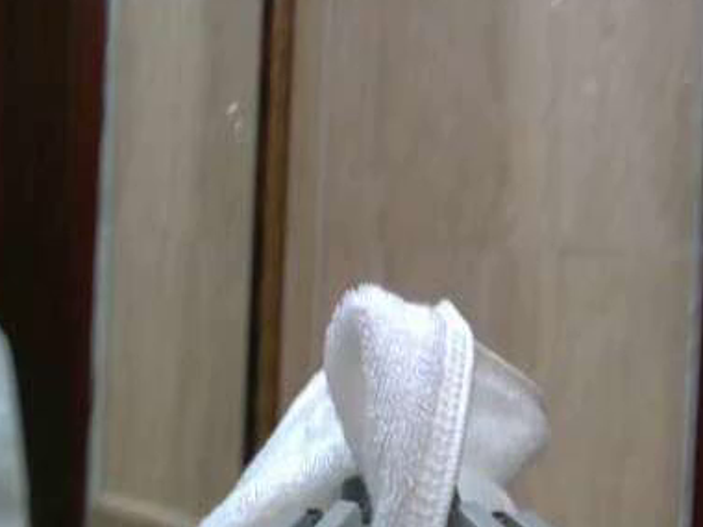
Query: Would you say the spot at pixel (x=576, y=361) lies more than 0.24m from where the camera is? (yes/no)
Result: yes
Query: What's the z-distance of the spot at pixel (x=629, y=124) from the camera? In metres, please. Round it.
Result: about 0.56m
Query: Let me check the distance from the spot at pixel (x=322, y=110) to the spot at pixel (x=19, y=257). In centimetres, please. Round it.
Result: about 48cm
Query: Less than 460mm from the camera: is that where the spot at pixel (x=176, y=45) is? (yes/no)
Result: no
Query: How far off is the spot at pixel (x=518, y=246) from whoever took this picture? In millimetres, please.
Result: about 604mm
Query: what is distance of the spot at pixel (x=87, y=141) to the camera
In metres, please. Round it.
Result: about 0.88m
